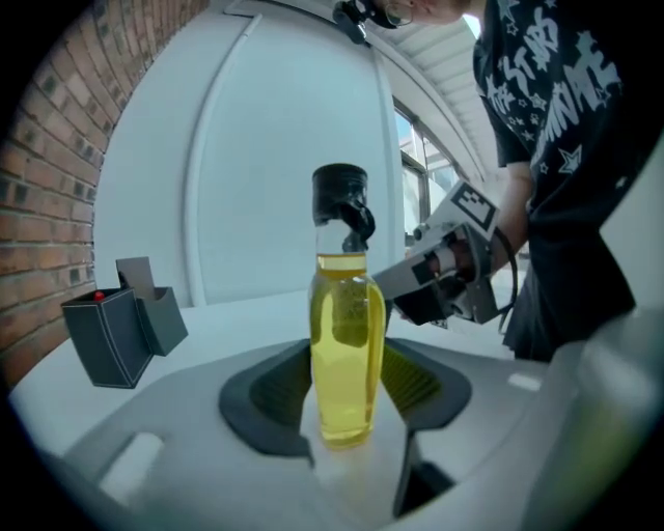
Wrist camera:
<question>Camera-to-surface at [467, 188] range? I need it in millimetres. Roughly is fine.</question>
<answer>Roughly 135 mm</answer>
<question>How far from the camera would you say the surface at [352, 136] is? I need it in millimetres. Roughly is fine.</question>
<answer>Roughly 662 mm</answer>
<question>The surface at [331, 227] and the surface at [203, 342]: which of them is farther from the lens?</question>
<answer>The surface at [203, 342]</answer>
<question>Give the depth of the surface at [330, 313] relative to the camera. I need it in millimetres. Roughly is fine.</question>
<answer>Roughly 80 mm</answer>
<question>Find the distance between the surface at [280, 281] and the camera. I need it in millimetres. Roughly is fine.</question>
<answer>Roughly 537 mm</answer>
